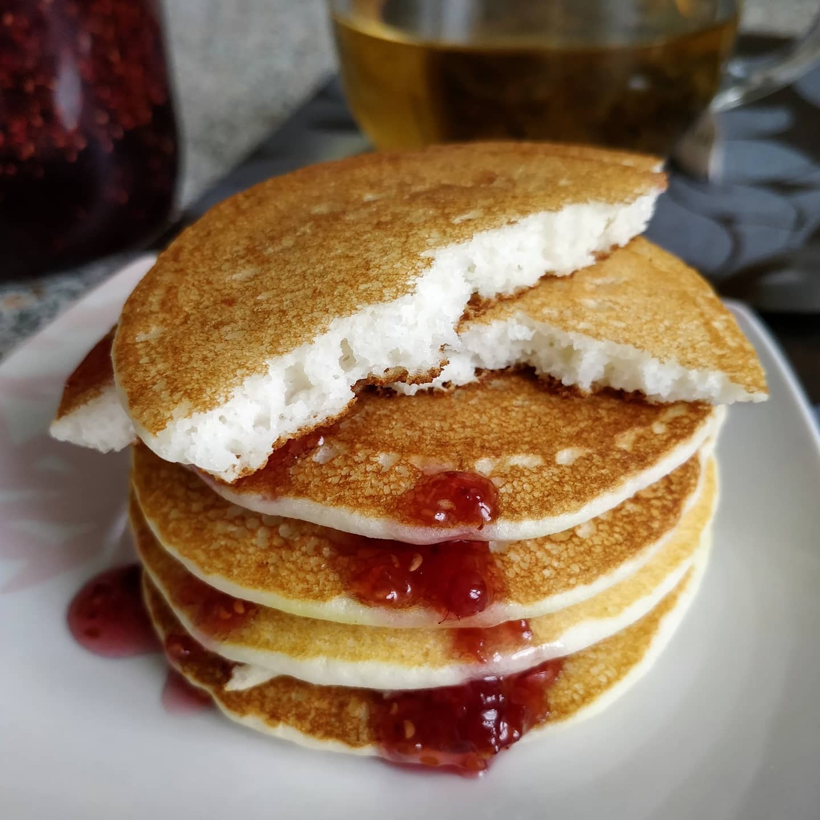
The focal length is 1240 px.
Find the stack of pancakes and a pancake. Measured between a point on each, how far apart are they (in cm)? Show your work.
Stack of pancakes: pixel (421, 443), depth ≈ 20.2 cm
Pancake: pixel (410, 646), depth ≈ 19.8 cm
Offset across the image ≈ 3.2 cm
Depth offset = 20.2 − 19.8 = 0.4 cm
Distance = √(offset across the image² + depth offset²) = √(3.2² + 0.4²) = 3.2 cm
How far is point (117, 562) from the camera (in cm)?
23.3
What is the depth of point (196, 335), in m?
0.196
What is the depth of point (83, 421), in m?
0.208
